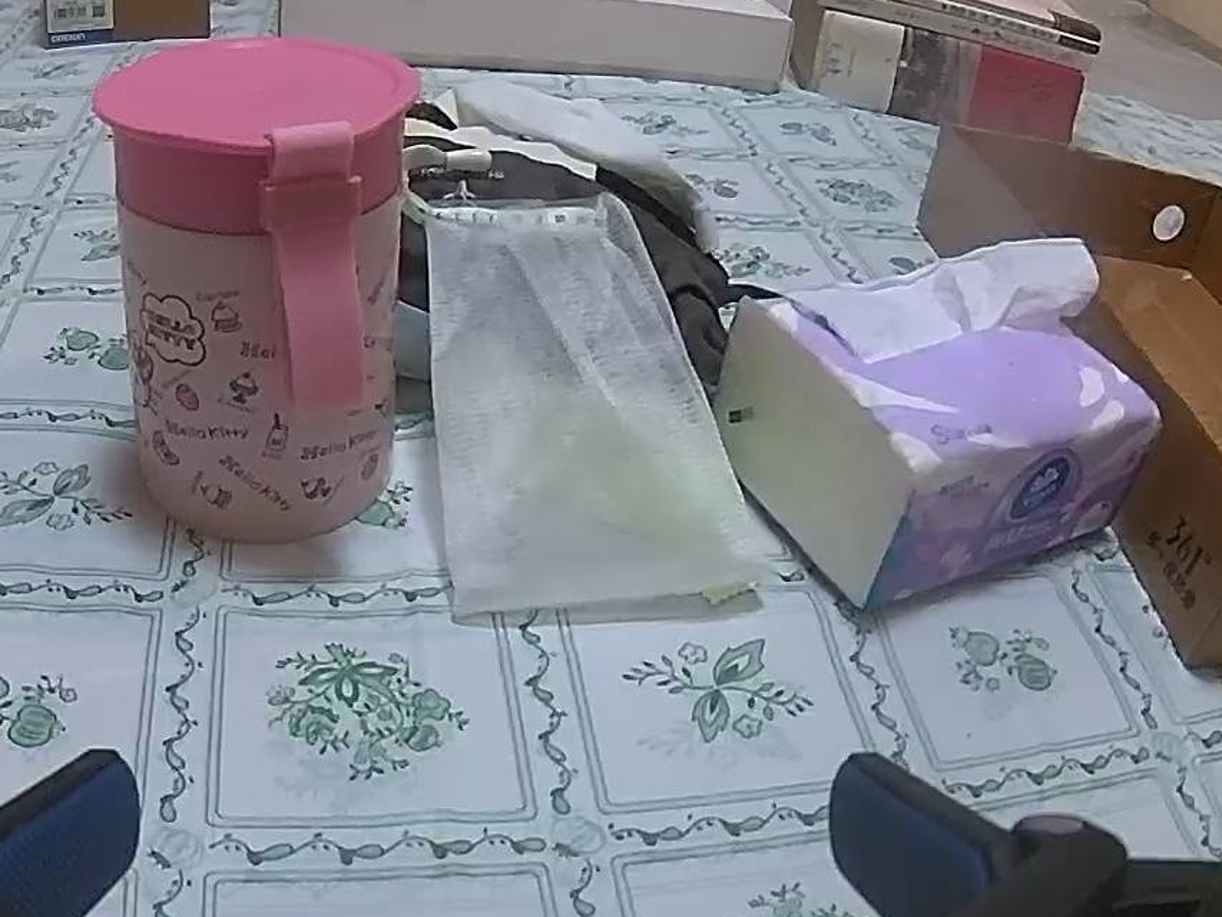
Operator: Should the camera swing right or left to bring the pink lidded cup toward the centre of the view?
A) left
B) right
Robot: A) left
Operator: After flipping this image so left swaps with right, is the pink lidded cup on the right or left?
A) right
B) left
Robot: A) right
